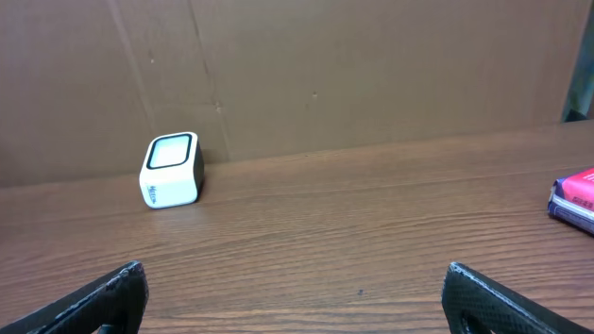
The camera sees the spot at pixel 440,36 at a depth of 21.1 inches.
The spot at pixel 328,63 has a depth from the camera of 22.1 inches.
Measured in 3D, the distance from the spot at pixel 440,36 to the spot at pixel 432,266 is 16.1 inches.
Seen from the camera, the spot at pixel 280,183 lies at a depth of 21.0 inches.
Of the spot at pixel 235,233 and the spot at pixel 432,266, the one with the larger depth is the spot at pixel 235,233.
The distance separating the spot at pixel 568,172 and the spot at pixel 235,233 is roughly 19.3 inches.
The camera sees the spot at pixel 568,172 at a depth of 17.8 inches.
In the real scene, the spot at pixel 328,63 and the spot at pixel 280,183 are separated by 9.3 inches, point to point.
